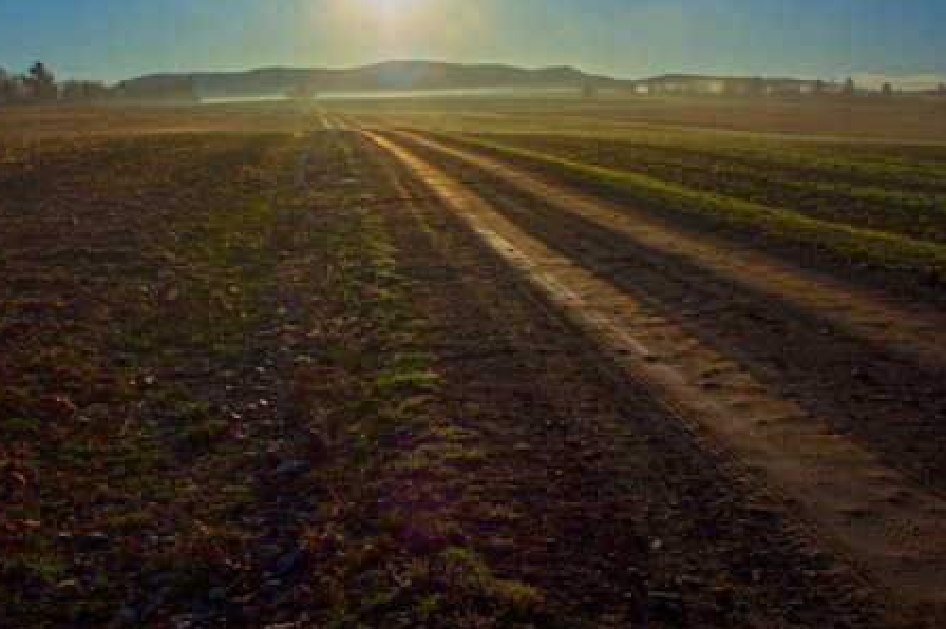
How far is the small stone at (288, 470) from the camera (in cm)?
662.1
